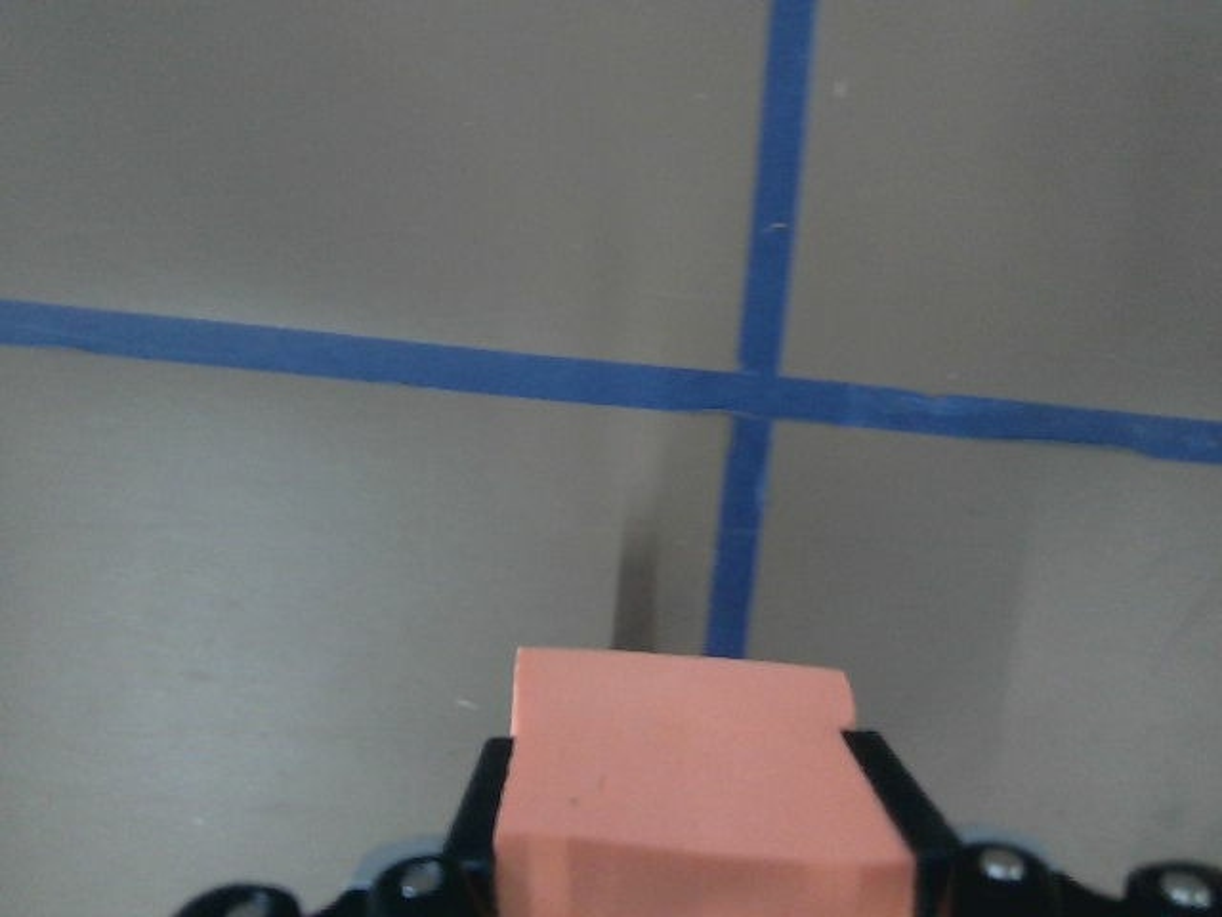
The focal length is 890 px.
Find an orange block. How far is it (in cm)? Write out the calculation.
Location: (680, 784)
Opposite edges: (506, 783), (867, 783)
Apparent size = 867 - 506 = 361 px
Real size ≈ 5.6 cm
Distance from the camera = focal length × real size / apparent size = 890 × 5.6 / 361 = 13.8 cm
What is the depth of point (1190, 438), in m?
0.204
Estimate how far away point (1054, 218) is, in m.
0.197
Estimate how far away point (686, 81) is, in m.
0.193
